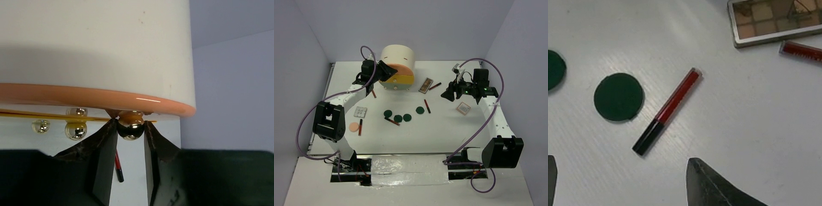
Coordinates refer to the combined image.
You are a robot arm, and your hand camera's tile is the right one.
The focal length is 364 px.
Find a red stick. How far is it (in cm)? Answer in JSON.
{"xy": [668, 110], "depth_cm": 36.3}
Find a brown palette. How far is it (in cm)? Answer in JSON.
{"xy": [799, 10], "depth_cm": 36.2}
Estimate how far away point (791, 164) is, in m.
0.34
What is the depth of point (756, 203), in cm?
9.5
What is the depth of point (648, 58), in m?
0.39
